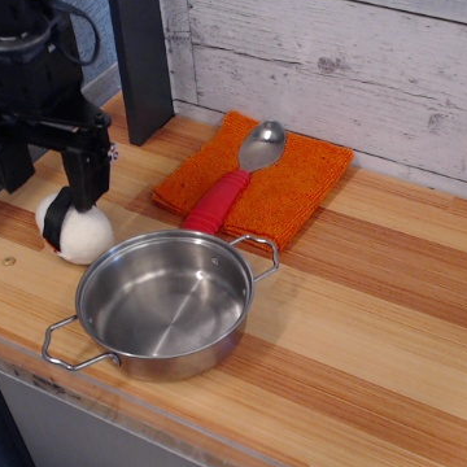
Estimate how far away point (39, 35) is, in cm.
41.3
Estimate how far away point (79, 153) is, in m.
0.44
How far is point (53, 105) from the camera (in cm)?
44.8
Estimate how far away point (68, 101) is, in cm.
45.1
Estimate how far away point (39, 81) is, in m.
0.43
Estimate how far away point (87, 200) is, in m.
0.47
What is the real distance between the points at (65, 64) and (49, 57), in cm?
1.6
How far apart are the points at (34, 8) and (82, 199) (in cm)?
11.1
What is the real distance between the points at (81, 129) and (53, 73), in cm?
3.3
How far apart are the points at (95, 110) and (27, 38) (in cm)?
5.3
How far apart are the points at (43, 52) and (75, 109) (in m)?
0.04
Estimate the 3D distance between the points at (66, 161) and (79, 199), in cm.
2.8
